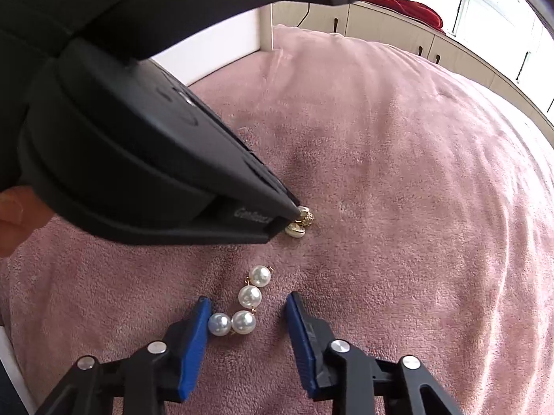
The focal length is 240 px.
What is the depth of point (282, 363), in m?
0.101
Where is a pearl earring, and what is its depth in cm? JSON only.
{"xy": [241, 323], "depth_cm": 10.6}
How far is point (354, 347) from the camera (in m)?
0.073
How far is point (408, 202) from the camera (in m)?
0.139
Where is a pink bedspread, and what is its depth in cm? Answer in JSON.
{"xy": [432, 251], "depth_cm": 11.9}
